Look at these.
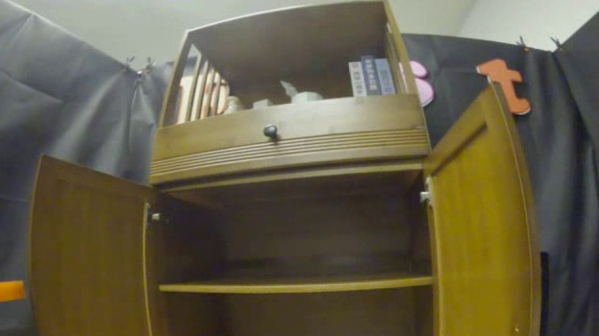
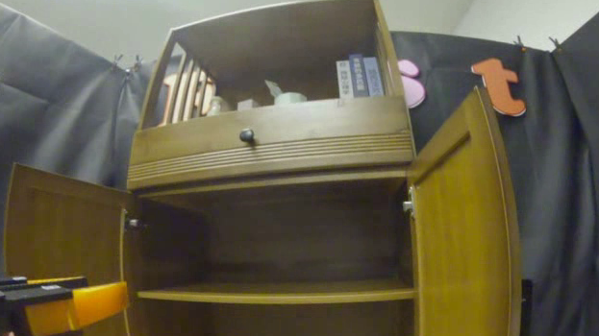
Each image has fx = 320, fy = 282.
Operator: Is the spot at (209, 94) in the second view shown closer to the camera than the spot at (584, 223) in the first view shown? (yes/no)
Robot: No.
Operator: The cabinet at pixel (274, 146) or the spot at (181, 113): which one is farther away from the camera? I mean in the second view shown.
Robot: spot at (181, 113)
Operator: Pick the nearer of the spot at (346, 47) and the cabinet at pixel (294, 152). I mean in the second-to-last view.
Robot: cabinet at pixel (294, 152)
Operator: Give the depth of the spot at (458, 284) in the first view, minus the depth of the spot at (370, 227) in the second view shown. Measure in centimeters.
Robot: -44.1
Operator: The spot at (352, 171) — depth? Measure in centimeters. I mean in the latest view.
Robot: 48.0
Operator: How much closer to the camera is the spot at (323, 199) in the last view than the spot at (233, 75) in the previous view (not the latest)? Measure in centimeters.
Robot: 27.5
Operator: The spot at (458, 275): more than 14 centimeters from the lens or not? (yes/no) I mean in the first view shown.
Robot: Yes.
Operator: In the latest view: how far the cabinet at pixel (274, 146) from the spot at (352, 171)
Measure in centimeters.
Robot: 13.8
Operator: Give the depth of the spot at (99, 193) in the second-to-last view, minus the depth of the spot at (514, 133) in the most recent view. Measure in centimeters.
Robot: -36.2
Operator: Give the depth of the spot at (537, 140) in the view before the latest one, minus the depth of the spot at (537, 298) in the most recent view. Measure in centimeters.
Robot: 18.6
